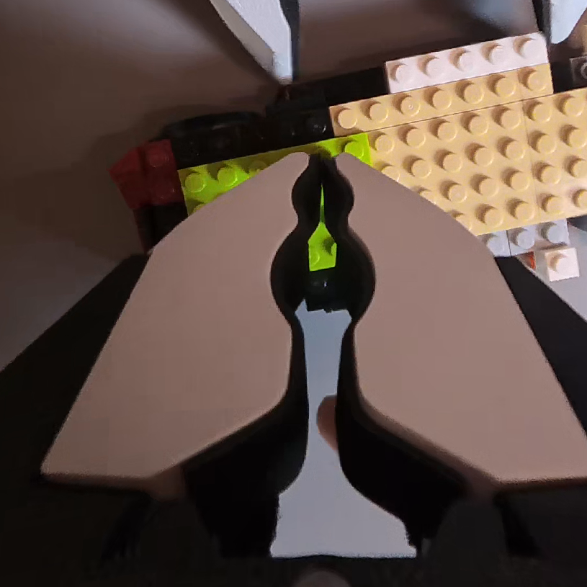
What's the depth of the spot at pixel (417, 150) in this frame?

I'd estimate 14.4 cm.

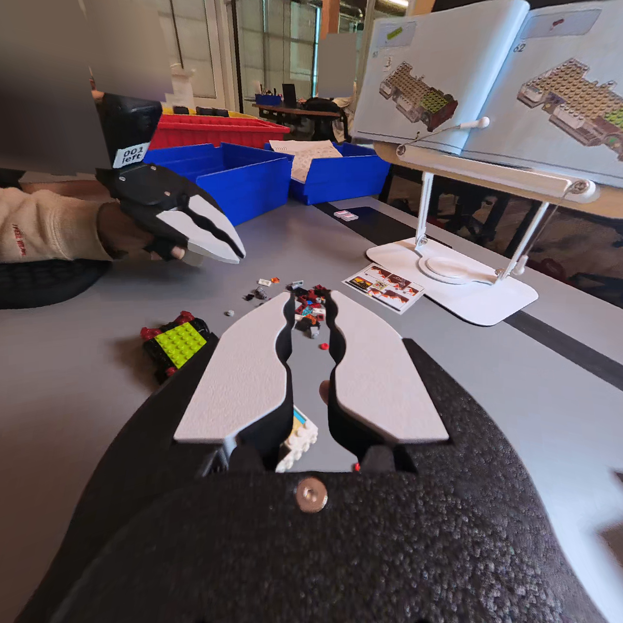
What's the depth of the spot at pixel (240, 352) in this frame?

I'd estimate 8.9 cm.

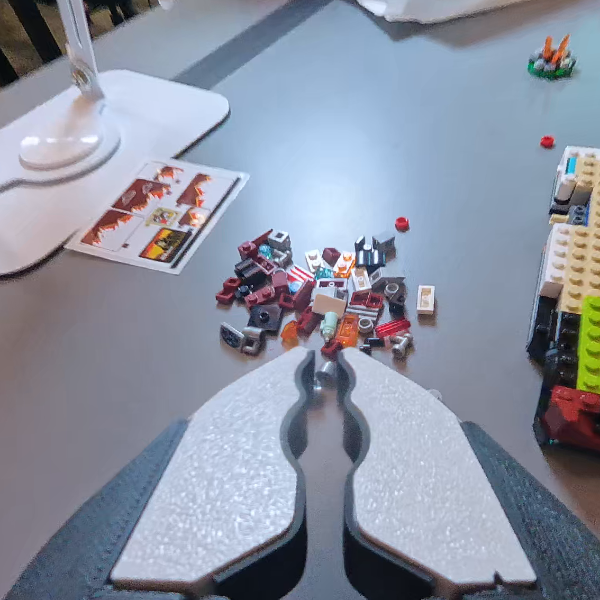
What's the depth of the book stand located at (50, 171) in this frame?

I'd estimate 34.3 cm.

